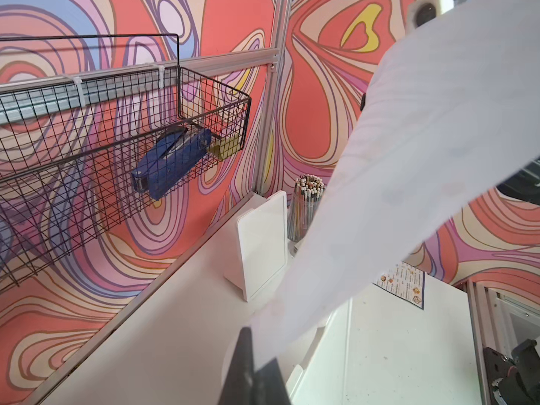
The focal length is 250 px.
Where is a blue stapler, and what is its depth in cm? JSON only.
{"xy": [177, 151], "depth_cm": 33.4}
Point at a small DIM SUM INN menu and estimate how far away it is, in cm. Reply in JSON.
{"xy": [403, 280], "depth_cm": 72.2}
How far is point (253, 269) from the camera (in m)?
0.609
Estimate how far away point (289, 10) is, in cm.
68.7
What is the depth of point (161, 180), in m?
0.305
